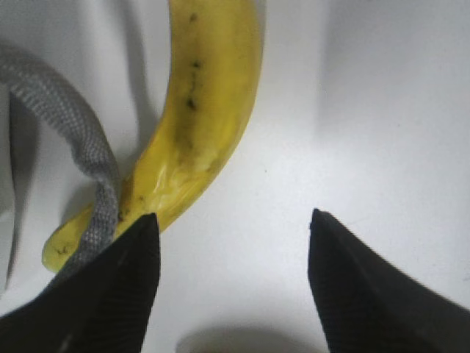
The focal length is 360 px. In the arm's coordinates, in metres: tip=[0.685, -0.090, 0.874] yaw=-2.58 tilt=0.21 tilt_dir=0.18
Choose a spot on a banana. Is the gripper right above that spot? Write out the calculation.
Banana: at (205, 95)
Where the gripper would land: (257, 164)
Gap right in the image ≈ -0.018 m
Gap up in the image ≈ 0.041 m
Image right, in the arm's axes = (cos(yaw), sin(yaw)) = (cos(-2.58), sin(-2.58)) = (-0.846, -0.533)
Image up, in the arm's axes = (-sin(yaw), cos(yaw)) = (0.533, -0.846)
Move = gap right · image right + gap up · image up = -0.018 · (-0.846, -0.533) + 0.041 · (0.533, -0.846) = (0.037, -0.025) m
Target = tip + move = (0.685, -0.090) + (0.037, -0.025) = (0.722, -0.115) m
Length of the move = √(0.037² + (-0.025)²) = 0.045 m
Lined up (within 0.02 m)? 0.045 ≥ 0.02, so no
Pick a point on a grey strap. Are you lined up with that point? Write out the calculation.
Grey strap: at (81, 146)
Where the gripper would land: (257, 164)
Gap right in the image ≈ -0.067 m
Gap up in the image ≈ 0.022 m
Image right, in the arm's axes = (cos(yaw), sin(yaw)) = (cos(-2.58), sin(-2.58)) = (-0.846, -0.533)
Image up, in the arm's axes = (-sin(yaw), cos(yaw)) = (0.533, -0.846)
Move = gap right · image right + gap up · image up = -0.067 · (-0.846, -0.533) + 0.022 · (0.533, -0.846) = (0.068, 0.017) m
Target = tip + move = (0.685, -0.090) + (0.068, 0.017) = (0.753, -0.073) m
Length of the move = √(0.068² + 0.017²) = 0.070 m
Lined up (within 0.02 m)? 0.070 ≥ 0.02, so no
